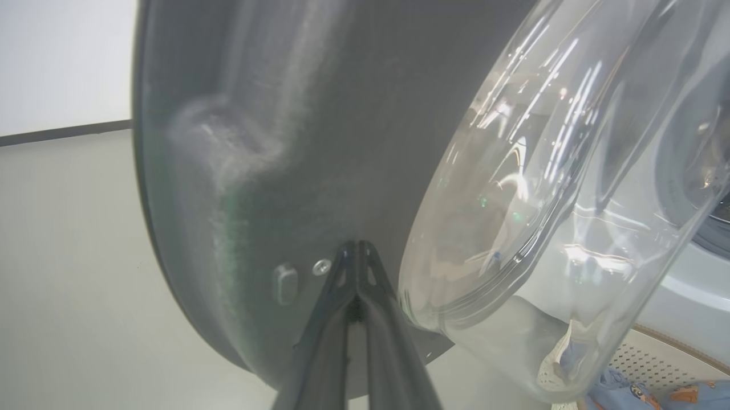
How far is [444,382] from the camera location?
1.731 ft

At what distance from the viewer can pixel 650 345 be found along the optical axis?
458mm

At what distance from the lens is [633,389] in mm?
454

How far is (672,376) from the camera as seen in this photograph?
0.453 metres

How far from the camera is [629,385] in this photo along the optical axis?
465 mm

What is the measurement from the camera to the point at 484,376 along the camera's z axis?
535 millimetres

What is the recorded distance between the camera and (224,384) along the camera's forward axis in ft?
1.626
